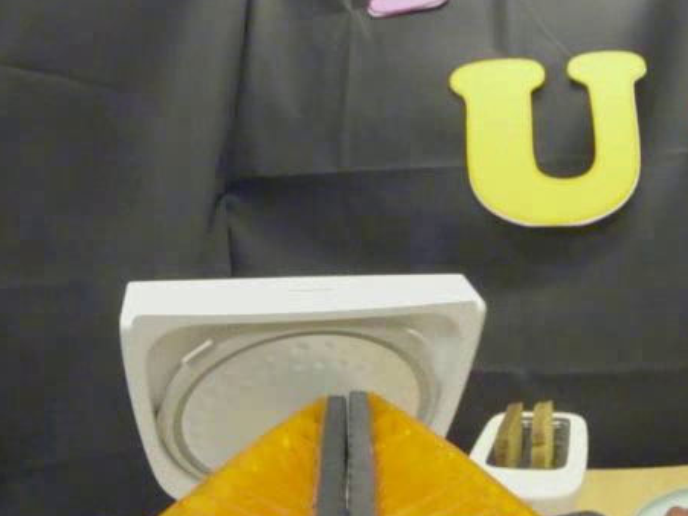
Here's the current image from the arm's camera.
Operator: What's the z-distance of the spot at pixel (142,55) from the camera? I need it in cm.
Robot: 88.5 centimetres.
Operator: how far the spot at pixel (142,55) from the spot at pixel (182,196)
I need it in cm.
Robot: 35.9 centimetres.
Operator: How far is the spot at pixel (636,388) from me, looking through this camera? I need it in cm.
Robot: 68.0 centimetres.
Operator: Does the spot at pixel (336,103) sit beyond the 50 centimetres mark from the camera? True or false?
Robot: True.
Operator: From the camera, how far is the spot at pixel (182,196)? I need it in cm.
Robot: 101.3 centimetres.
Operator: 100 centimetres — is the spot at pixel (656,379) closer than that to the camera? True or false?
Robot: True.
